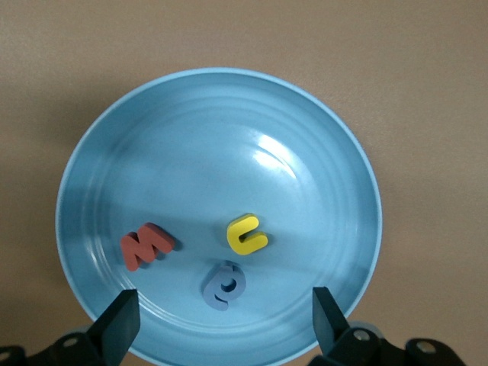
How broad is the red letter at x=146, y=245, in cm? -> roughly 2.3 cm
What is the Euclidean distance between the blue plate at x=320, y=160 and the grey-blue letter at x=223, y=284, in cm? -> roughly 10.7 cm
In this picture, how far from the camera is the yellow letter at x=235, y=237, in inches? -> roughly 7.6 in
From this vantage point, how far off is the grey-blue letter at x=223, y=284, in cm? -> roughly 20.4 cm
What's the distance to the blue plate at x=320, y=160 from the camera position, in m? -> roughly 0.189 m
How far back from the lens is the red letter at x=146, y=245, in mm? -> roughly 192 mm
